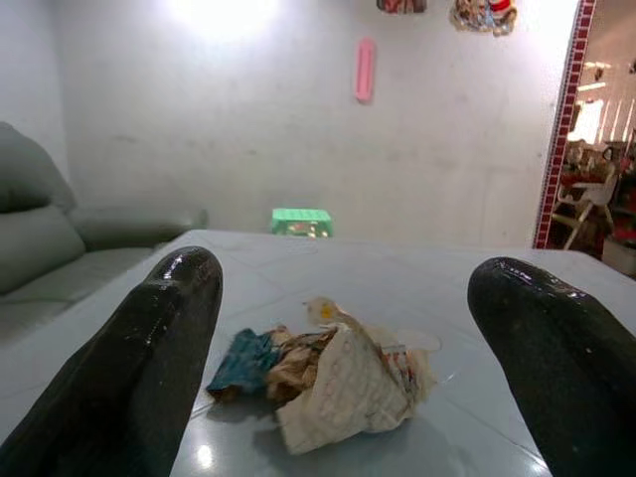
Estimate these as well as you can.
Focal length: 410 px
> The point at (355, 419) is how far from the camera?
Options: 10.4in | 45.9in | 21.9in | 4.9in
10.4in
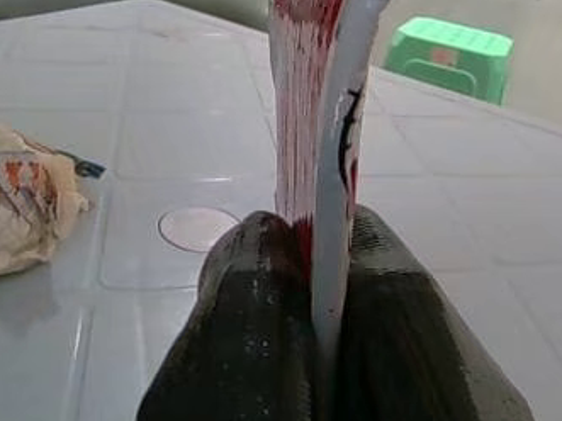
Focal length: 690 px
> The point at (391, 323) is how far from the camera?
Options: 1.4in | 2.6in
2.6in
